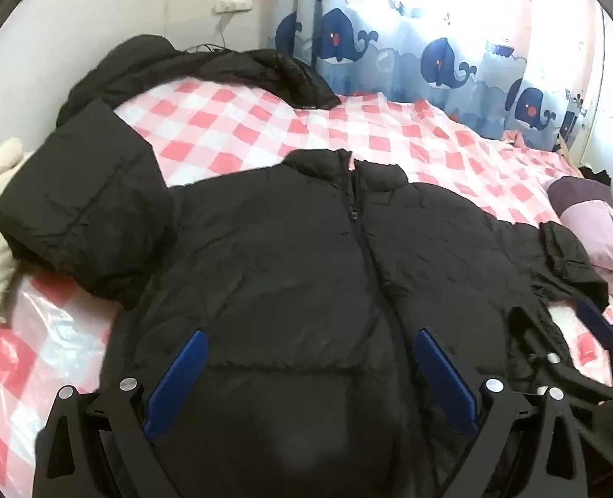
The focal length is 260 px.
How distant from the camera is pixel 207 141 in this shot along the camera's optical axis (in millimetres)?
452

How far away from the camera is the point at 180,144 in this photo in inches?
16.75

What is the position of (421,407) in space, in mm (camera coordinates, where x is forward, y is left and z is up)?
(137, -78, -106)

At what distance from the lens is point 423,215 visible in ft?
1.241

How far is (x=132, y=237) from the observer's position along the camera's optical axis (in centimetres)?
19.0

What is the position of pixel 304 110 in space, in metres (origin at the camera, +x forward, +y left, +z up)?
(0.673, 0.006, 0.406)

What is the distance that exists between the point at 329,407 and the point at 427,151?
2.115ft

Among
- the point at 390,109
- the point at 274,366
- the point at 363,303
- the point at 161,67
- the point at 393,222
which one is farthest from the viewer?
the point at 390,109

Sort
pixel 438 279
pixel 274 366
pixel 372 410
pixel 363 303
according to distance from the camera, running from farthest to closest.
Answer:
pixel 438 279 > pixel 363 303 > pixel 274 366 > pixel 372 410

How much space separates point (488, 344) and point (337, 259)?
17.8cm

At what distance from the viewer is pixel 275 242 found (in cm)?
28.3

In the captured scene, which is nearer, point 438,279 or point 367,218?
point 438,279

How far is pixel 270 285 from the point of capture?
8.50 inches

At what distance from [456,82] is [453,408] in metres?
1.113

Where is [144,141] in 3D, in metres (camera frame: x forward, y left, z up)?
(0.218, 0.173, 0.117)

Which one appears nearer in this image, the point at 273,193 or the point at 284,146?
the point at 273,193

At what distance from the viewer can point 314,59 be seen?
72.4 centimetres

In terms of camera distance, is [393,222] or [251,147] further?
[251,147]

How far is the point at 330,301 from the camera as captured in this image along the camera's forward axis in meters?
0.204

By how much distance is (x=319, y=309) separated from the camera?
0.196 metres

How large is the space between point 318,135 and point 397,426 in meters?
0.591

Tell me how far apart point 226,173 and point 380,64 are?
726mm

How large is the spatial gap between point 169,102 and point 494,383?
67.9 cm
